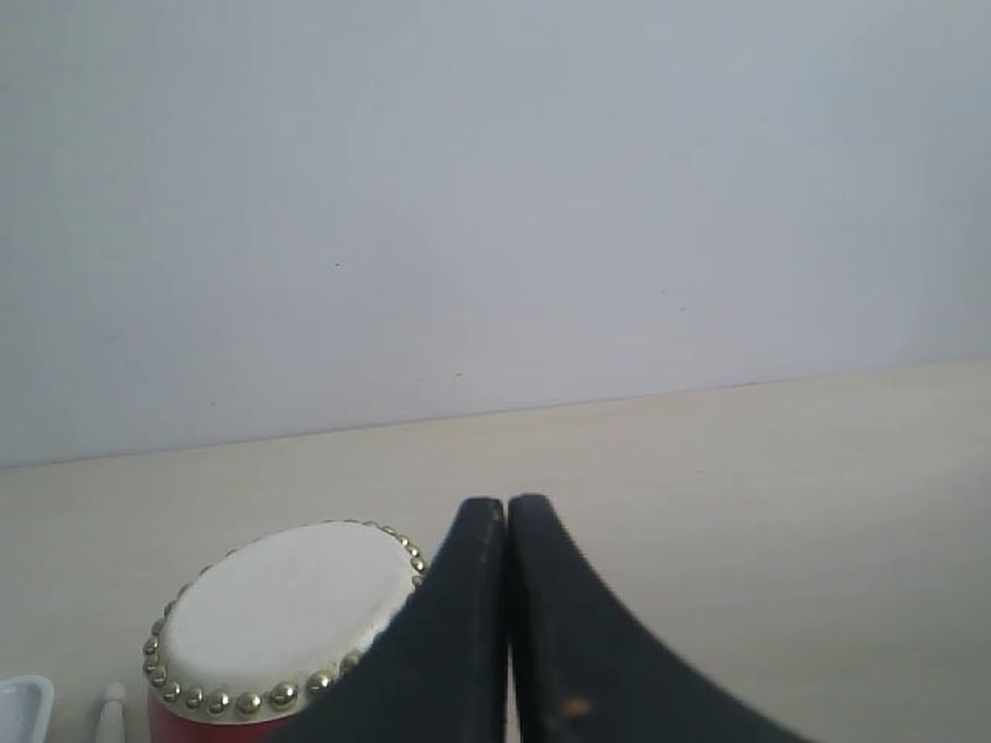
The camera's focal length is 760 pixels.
Is the red drum located at column 281, row 621 leftward or rightward of the gripper?
left
How far in front of the tool tip does the red drum located at column 281, row 621 sit along the gripper's axis, ignoring sideways offset?
148 millimeters
in gripper-cam coordinates, is the red drum located at column 281, row 621 an up move or a down move?
down
